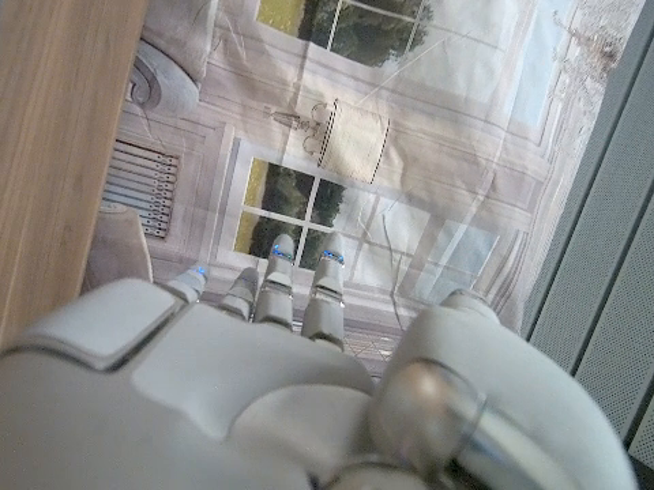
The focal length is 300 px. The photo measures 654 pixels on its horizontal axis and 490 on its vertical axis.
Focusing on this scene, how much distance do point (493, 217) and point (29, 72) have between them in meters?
0.704

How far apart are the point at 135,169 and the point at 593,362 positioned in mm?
1531

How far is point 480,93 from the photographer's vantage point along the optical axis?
0.565m

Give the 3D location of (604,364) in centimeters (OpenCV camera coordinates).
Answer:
(94.6, 38.5, 116.9)

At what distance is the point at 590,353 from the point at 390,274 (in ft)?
3.367

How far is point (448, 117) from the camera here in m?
0.573

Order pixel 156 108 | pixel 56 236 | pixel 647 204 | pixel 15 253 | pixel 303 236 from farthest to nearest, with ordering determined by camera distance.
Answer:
pixel 647 204 → pixel 303 236 → pixel 156 108 → pixel 56 236 → pixel 15 253

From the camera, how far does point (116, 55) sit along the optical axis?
1.252 ft

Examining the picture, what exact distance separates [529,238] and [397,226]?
0.265 metres

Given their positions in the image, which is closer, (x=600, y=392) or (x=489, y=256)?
(x=489, y=256)

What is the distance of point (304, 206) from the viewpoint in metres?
0.580

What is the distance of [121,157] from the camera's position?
0.466 metres

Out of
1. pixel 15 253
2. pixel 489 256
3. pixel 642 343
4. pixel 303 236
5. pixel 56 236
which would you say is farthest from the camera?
pixel 642 343

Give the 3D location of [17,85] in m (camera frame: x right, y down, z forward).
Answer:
(-0.269, -0.129, 0.234)

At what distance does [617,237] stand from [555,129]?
918 millimetres

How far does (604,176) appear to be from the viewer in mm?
1394

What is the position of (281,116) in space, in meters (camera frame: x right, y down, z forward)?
(-0.083, -0.208, 0.532)

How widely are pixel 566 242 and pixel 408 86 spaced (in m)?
1.258

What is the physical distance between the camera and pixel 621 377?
1118 mm

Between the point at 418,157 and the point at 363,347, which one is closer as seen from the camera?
the point at 418,157

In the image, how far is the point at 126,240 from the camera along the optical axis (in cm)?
47.8

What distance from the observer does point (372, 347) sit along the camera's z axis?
26.48 inches

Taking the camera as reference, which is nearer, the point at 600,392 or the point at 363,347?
the point at 363,347
